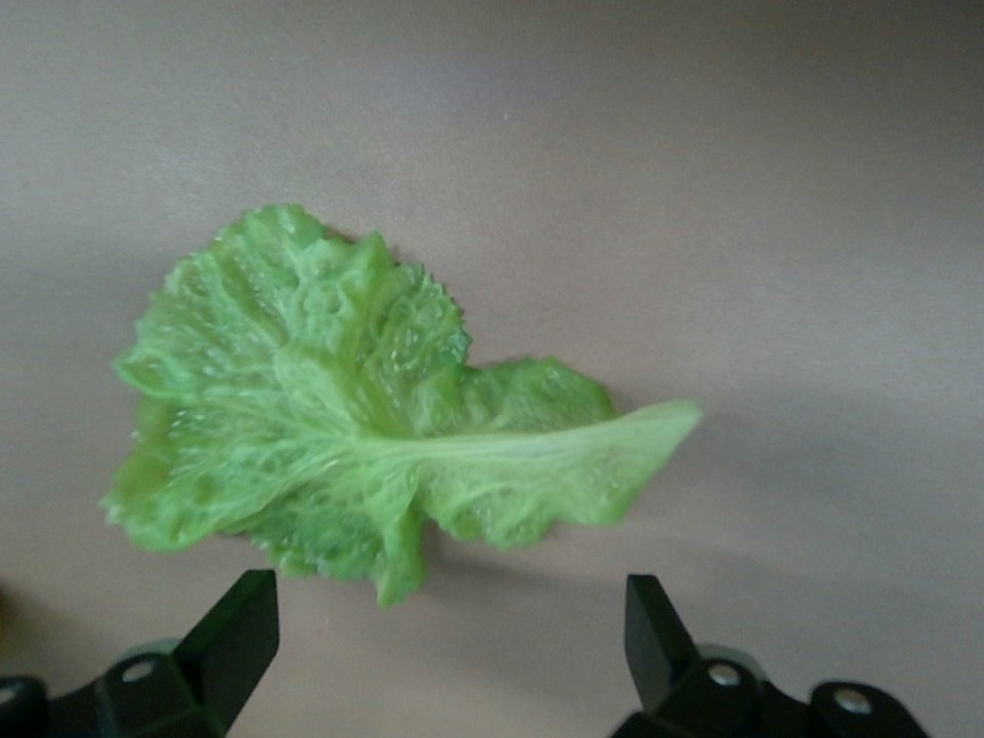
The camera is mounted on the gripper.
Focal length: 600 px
in gripper frame, up/down to the lettuce seen at (319, 418)?
A) up 0.044 meters
B) down 0.044 meters

A

State the lateral offset of the lettuce seen at (319, 418) with respect to the gripper tips.
A) left 0.041 meters
B) right 0.041 meters

A

Would moving the gripper 0.039 meters in its pointing direction leave it still before the lettuce seen at (319, 418)?
A) Yes
B) No

B

